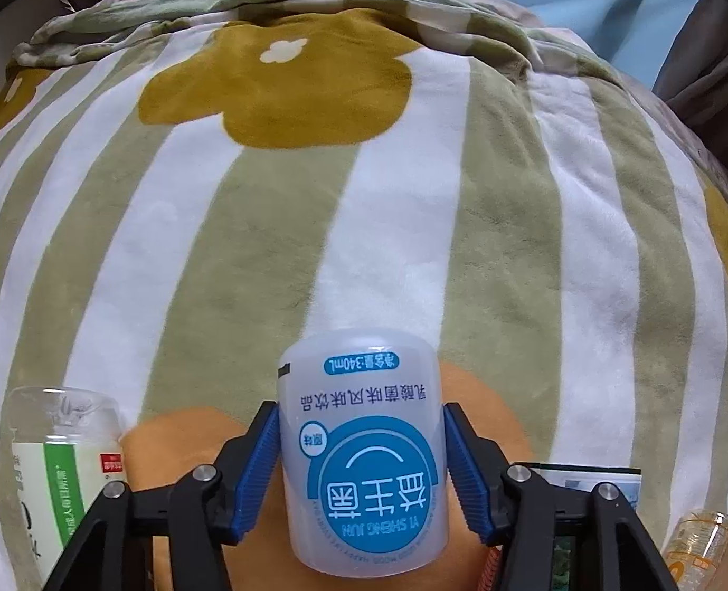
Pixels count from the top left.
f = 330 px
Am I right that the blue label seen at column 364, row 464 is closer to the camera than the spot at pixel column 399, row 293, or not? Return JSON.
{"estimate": true}
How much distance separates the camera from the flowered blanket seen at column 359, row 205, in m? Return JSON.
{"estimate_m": 0.170}
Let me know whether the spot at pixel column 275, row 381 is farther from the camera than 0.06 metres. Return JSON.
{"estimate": true}
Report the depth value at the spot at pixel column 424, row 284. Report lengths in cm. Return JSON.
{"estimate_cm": 15.8}
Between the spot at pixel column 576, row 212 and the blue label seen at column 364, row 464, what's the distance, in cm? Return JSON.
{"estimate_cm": 20.1}
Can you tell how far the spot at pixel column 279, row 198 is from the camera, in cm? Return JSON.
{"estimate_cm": 16.8}
